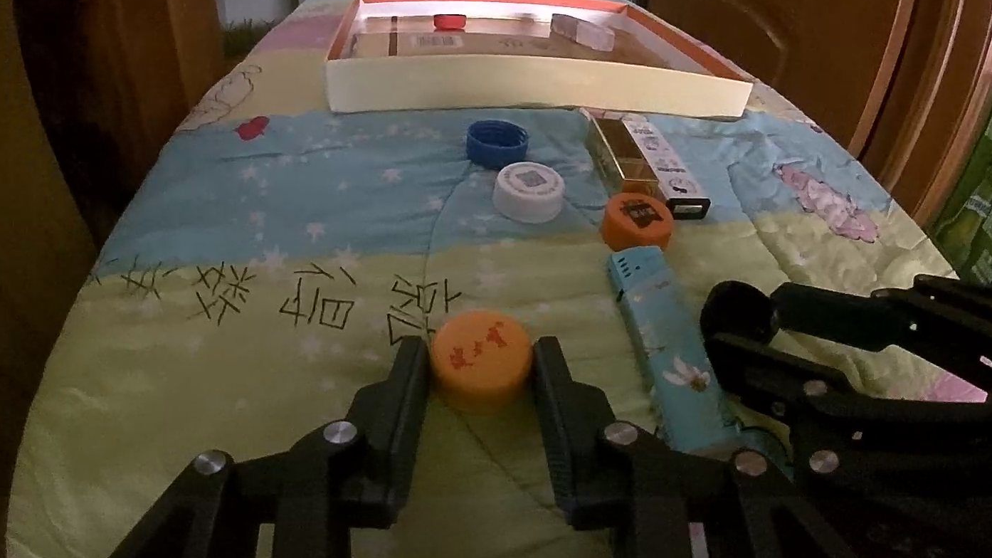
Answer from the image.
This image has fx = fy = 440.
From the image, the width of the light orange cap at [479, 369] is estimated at 3 cm.
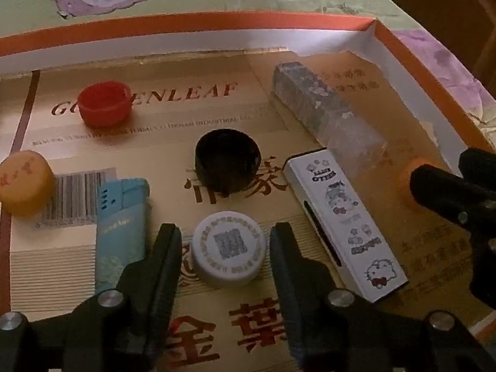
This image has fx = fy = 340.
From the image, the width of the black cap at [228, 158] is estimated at 3 cm.
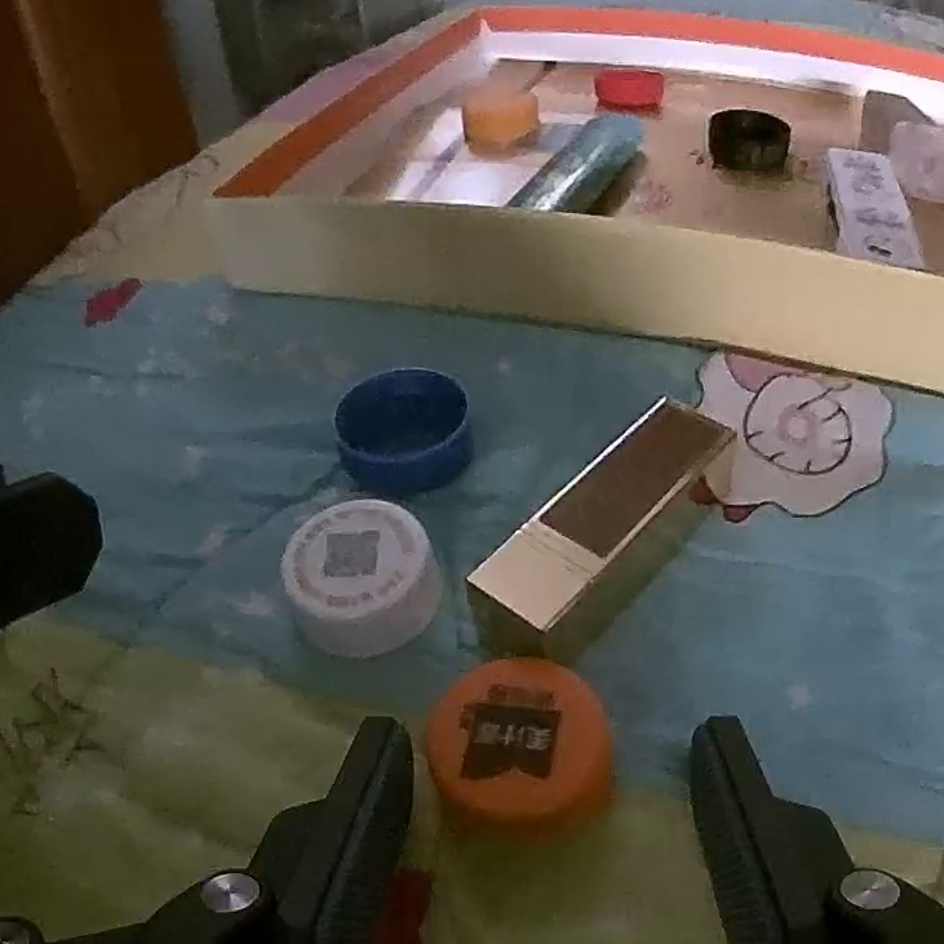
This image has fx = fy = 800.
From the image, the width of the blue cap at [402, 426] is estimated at 3 cm.
